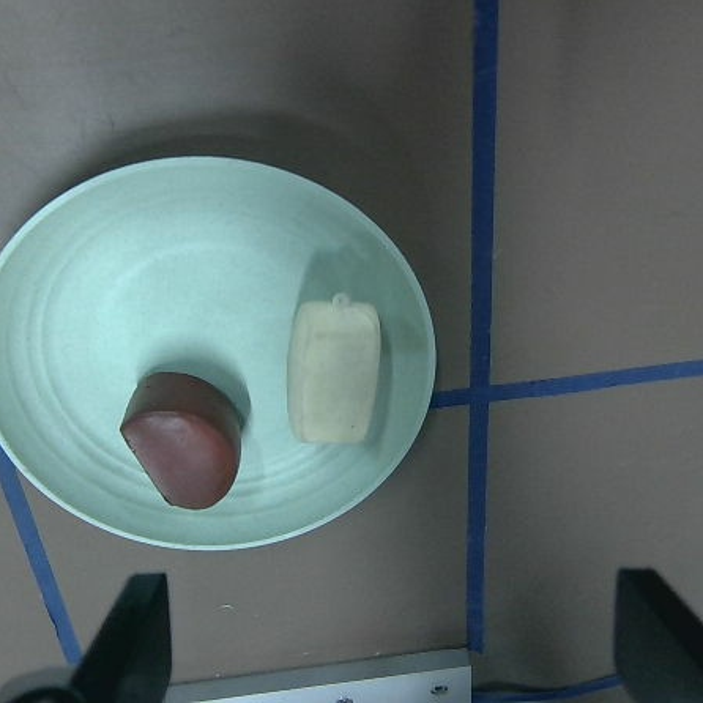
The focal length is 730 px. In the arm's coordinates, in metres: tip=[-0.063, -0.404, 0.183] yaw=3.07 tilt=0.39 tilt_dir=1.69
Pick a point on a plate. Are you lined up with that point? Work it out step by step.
Plate: at (180, 265)
Going straight down, the gripper lands at: (326, 266)
Error right in the image ≈ -0.064 m
Error up in the image ≈ 0.002 m
Image right, in the arm's axes = (cos(yaw), sin(yaw)) = (cos(3.07), sin(3.07)) = (-0.997, 0.072)
Image up, in the arm's axes = (-sin(yaw), cos(yaw)) = (-0.072, -0.997)
Move = error right · image right + error up · image up = -0.064 · (-0.997, 0.072) + 0.002 · (-0.072, -0.997) = (0.064, -0.007) m
Goal = tip + move = (-0.063, -0.404) + (0.064, -0.007) = (0.001, -0.411) m
Distance to move = √(0.064² + (-0.007)²) = 0.064 m
Lined up (within 0.02 m)? 0.064 ≥ 0.02, so no
